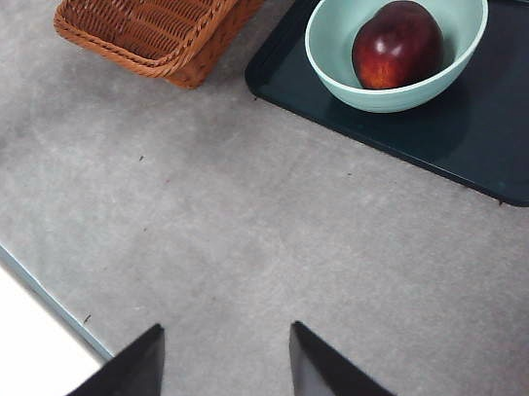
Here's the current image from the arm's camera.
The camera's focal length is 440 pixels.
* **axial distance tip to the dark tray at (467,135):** 21.9 cm
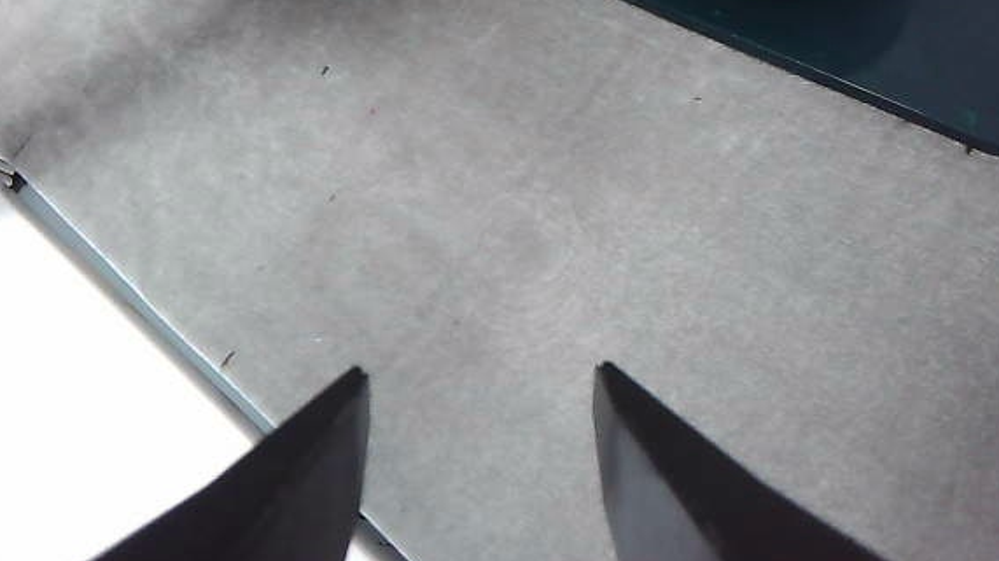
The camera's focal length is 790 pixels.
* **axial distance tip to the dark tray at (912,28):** 21.8 cm
